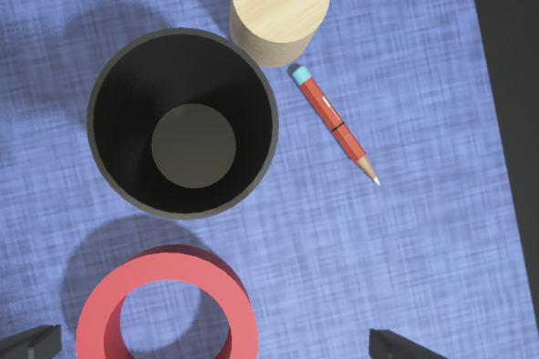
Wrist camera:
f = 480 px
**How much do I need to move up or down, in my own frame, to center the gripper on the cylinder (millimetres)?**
139 millimeters up

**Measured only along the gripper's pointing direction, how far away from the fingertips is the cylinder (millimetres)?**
About 121 millimeters

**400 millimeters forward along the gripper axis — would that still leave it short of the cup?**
No

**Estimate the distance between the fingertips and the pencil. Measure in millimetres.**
About 203 millimeters

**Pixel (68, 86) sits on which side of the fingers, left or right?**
Left

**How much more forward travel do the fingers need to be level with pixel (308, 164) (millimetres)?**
About 175 millimeters

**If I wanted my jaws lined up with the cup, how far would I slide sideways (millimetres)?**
32 millimeters to the left

